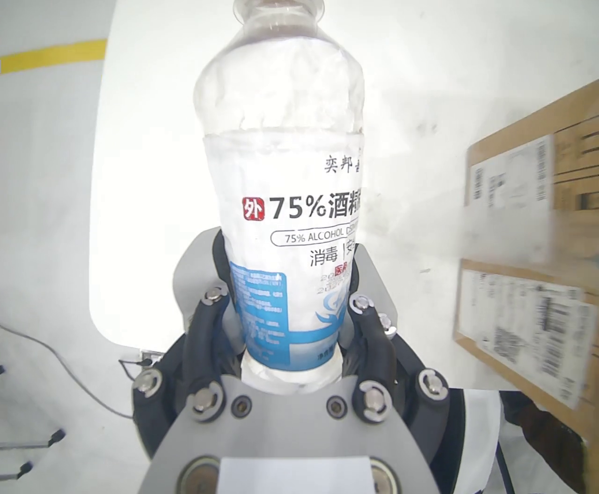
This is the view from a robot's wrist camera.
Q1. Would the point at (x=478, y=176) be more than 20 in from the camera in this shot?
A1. No.

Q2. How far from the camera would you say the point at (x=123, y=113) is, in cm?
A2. 26.8 cm or so.

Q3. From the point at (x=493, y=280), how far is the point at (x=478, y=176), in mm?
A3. Around 112 mm, point to point.

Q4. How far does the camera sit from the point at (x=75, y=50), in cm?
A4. 83.4 cm from the camera.

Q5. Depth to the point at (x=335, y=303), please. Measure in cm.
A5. 9.3 cm or so.

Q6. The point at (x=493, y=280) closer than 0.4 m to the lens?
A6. Yes.

